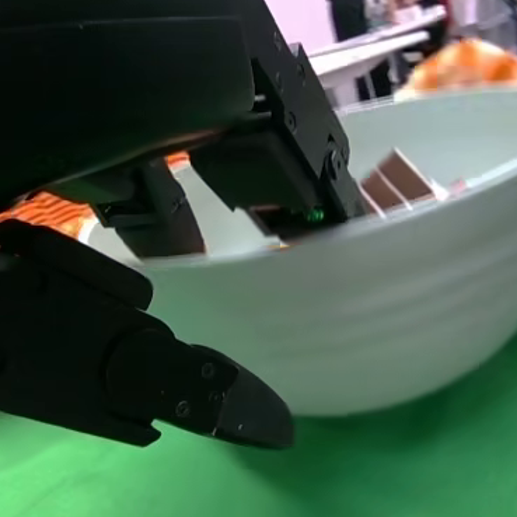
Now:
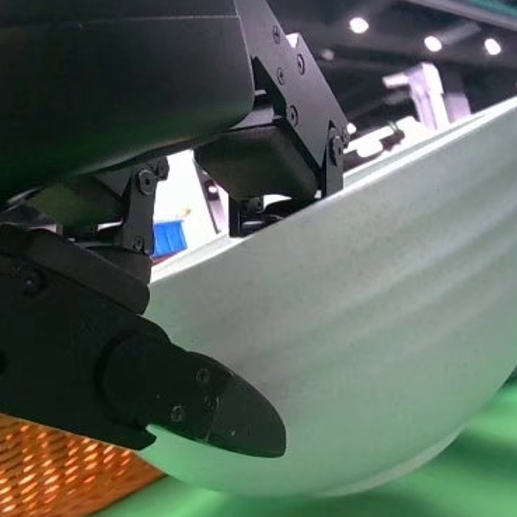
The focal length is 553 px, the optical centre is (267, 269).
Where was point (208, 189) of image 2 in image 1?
out of view
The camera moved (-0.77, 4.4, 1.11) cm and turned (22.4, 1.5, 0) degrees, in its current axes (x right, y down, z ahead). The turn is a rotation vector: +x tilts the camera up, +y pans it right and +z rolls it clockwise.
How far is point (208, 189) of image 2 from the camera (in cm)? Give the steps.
Match in image 1: out of view, so can't triangulate
Estimated depth ~ 148.4 cm
